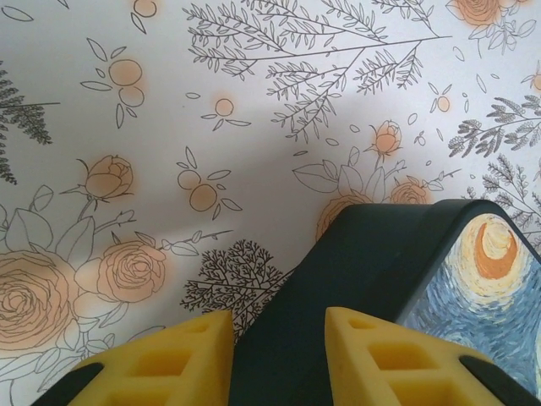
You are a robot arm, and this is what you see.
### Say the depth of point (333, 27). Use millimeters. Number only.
170

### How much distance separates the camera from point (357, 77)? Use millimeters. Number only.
175

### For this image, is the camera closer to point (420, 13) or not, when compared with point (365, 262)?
no

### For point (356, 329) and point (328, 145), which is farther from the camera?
point (328, 145)

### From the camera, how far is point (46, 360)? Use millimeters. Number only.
128

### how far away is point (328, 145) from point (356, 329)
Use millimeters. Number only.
111

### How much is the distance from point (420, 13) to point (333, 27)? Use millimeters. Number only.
60

